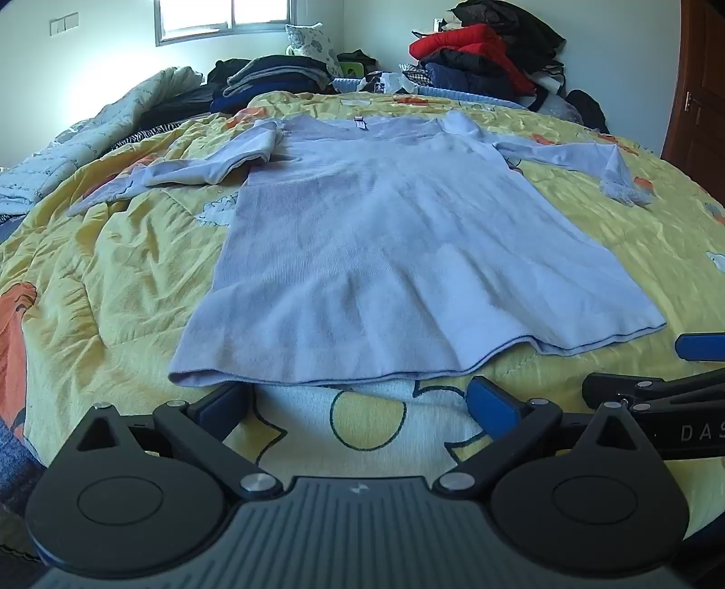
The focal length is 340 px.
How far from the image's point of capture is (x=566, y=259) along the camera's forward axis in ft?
0.713

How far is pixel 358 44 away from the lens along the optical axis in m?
2.285

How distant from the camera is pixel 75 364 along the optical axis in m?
0.134

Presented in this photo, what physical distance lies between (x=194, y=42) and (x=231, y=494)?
2.368m

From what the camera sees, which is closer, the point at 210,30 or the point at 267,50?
the point at 210,30

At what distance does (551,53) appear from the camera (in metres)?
1.360

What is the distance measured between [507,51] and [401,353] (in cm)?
197.0

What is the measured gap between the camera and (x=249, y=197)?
0.856ft

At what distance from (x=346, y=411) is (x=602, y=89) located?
2.470 m

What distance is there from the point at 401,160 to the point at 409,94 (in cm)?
67.7

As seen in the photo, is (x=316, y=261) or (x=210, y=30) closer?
(x=316, y=261)

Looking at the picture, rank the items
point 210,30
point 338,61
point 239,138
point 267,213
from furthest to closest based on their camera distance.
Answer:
point 338,61 > point 210,30 > point 239,138 > point 267,213

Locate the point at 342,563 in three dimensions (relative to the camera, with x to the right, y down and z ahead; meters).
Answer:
(-0.002, 0.040, 0.041)

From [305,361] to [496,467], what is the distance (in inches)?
4.04

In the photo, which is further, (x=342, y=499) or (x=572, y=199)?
(x=572, y=199)

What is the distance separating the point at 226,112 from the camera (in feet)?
2.382

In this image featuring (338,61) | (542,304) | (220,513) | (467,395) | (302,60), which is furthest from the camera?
(338,61)

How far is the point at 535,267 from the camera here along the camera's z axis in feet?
0.682

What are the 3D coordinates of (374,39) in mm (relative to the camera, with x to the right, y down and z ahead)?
(131, -2154, 2171)

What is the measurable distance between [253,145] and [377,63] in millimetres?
2667

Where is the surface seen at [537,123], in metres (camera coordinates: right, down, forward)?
(0.431, -0.431, 0.652)

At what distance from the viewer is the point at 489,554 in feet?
0.131

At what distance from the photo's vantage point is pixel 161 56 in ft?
4.429
